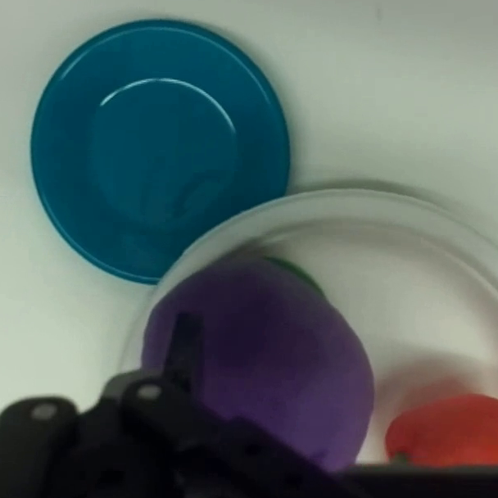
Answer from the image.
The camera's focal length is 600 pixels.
Query: I need the width of the blue round dish. (in meters)
Result: 0.099 metres
